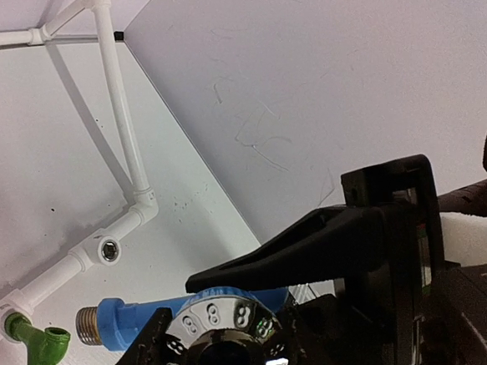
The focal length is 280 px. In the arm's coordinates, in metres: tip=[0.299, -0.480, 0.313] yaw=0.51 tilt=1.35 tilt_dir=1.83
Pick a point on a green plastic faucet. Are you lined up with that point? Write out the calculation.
Green plastic faucet: at (47, 346)
Spot straight below the gripper: (35, 342)
Gap right in the picture ≈ -0.019 m (measured in the arm's xy plane; from this camera angle, the point appears right of the landing spot)
Gap up in the picture ≈ -0.011 m
Picture right, in the arm's axes = (cos(yaw), sin(yaw)) = (cos(0.51), sin(0.51)) = (0.873, 0.488)
Picture up, in the arm's axes = (-sin(yaw), cos(yaw)) = (-0.488, 0.873)
Move = gap right * picture right + gap up * picture up = -0.019 * (0.873, 0.488) + (-0.011) * (-0.488, 0.873) = (-0.011, -0.019) m
Target = tip + move = (0.299, -0.480) + (-0.011, -0.019) = (0.288, -0.499) m
Length of the move = sqrt((-0.011)^2 + (-0.019)^2) = 0.022 m
Lined up (within 0.02 m)? 0.022 >= 0.02, so no
